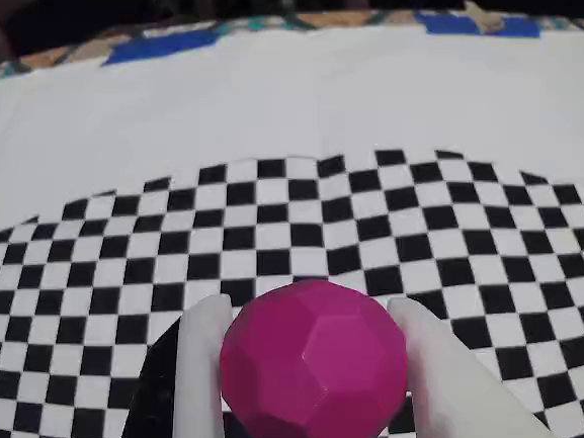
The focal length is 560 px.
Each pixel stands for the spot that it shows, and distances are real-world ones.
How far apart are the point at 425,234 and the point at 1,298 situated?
0.28 metres

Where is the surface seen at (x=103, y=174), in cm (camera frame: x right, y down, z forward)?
(-14.1, -3.3, 39.0)

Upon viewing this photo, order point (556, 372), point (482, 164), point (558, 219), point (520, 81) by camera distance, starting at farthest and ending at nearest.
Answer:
point (520, 81)
point (482, 164)
point (558, 219)
point (556, 372)

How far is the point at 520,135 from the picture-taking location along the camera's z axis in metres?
0.39

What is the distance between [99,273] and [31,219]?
0.09 metres

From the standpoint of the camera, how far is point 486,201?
1.101 feet

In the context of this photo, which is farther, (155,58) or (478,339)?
(155,58)

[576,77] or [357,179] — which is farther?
[576,77]

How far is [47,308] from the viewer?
0.31 meters

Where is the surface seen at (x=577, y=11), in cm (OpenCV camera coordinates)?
(35.1, -26.3, 56.7)

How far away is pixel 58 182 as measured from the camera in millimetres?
390

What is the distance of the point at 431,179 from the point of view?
350 millimetres

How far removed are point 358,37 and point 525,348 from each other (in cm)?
34.5

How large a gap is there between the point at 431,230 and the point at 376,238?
0.110 ft

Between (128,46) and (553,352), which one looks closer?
(553,352)

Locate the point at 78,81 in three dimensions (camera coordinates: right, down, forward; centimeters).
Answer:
(-21.7, -13.7, 49.9)

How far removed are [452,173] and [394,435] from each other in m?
0.18

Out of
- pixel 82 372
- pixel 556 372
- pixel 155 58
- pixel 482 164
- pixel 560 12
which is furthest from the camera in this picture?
pixel 560 12

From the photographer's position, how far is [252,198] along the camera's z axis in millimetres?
357

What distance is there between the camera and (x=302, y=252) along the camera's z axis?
322 millimetres

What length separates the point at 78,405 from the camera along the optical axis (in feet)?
0.85

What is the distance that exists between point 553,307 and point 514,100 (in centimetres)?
20.6

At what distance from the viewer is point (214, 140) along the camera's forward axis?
1.329 ft
